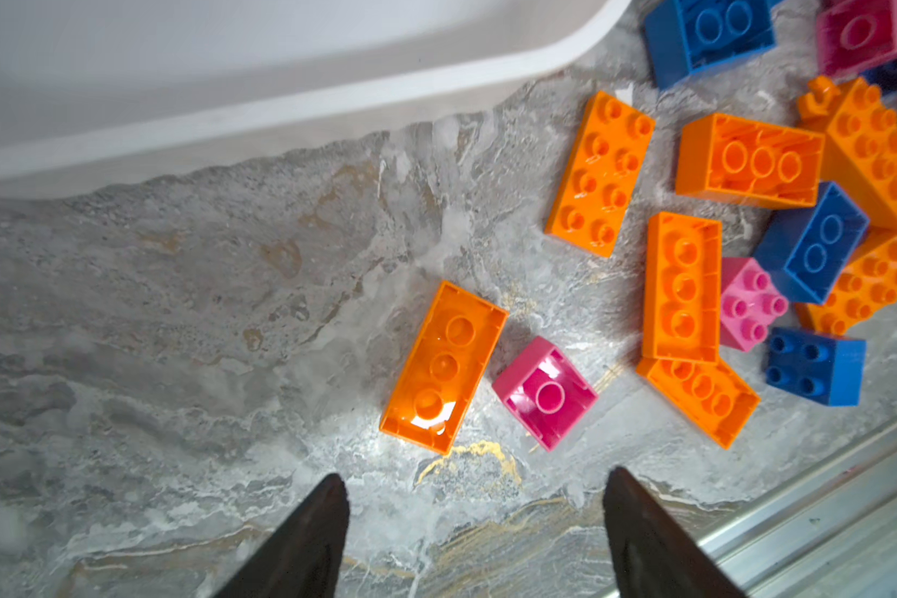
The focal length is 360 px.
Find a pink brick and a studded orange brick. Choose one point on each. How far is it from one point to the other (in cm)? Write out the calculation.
Pink brick: pixel (541, 389), depth ~ 16.5 cm
Studded orange brick: pixel (682, 267), depth ~ 17.5 cm
Gap across the image ~ 8.7 cm
Depth gap = 17.5 - 16.5 = 1.0 cm
Straight-line distance = sqrt(gap across the image**2 + depth gap**2) = sqrt(8.7**2 + 1.0**2) = 8.8 cm
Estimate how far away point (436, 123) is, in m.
0.157
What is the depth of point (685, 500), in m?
0.202
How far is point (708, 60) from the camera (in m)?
0.166
